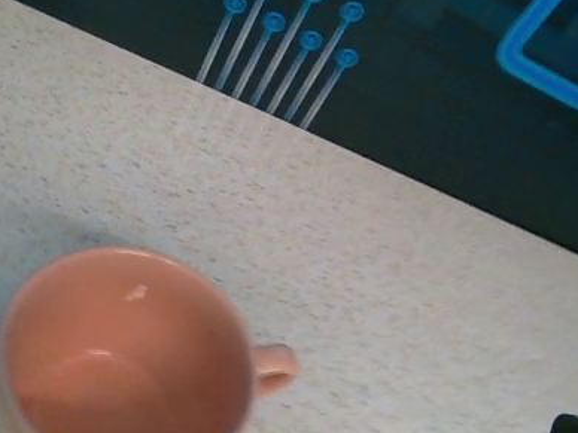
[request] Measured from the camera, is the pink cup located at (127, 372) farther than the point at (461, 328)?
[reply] no
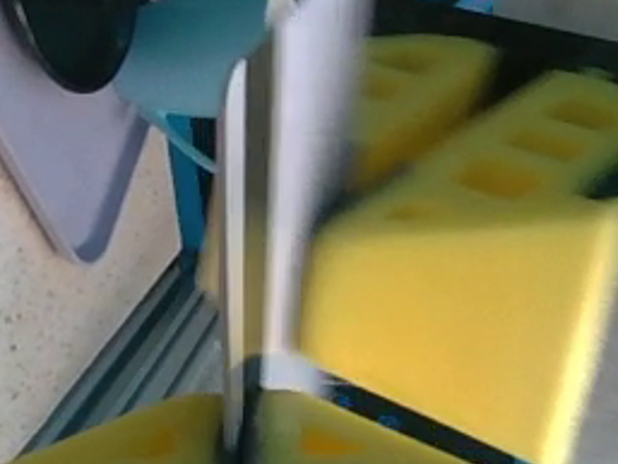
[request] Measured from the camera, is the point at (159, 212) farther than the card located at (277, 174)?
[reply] yes
